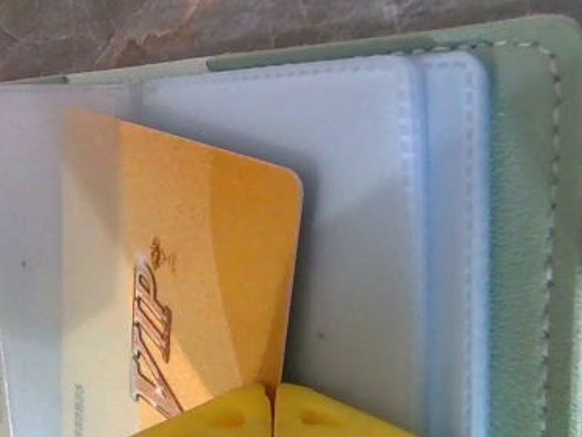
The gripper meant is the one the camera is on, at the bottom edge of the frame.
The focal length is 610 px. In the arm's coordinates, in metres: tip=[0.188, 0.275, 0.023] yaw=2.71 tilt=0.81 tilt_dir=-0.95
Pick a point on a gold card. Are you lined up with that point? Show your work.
Gold card: at (192, 272)
Spot straight below the gripper: (313, 400)
Offset right in the picture: about -0.015 m
Offset up in the picture: about 0.022 m
Picture right, in the arm's axes = (cos(yaw), sin(yaw)) = (cos(2.71), sin(2.71)) = (-0.908, 0.418)
Picture up, in the arm's axes = (-sin(yaw), cos(yaw)) = (-0.418, -0.908)
Move = offset right * picture right + offset up * picture up = -0.015 * (-0.908, 0.418) + 0.022 * (-0.418, -0.908) = (0.004, -0.026) m
Goal = tip + move = (0.188, 0.275) + (0.004, -0.026) = (0.192, 0.249) m
Length of the move = sqrt(0.004^2 + (-0.026)^2) = 0.026 m
Lined up (within 0.02 m)? 0.026 >= 0.02, so no
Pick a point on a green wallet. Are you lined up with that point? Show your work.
Green wallet: at (534, 289)
Spot straight below the gripper: (313, 400)
Offset right in the picture: about 0.034 m
Offset up in the picture: about 0.024 m
Picture right, in the arm's axes = (cos(yaw), sin(yaw)) = (cos(2.71), sin(2.71)) = (-0.908, 0.418)
Picture up, in the arm's axes = (-sin(yaw), cos(yaw)) = (-0.418, -0.908)
Move = offset right * picture right + offset up * picture up = 0.034 * (-0.908, 0.418) + 0.024 * (-0.418, -0.908) = (-0.041, -0.008) m
Goal = tip + move = (0.188, 0.275) + (-0.041, -0.008) = (0.147, 0.267) m
Length of the move = sqrt((-0.041)^2 + (-0.008)^2) = 0.042 m
Lined up (within 0.02 m)? 0.042 >= 0.02, so no
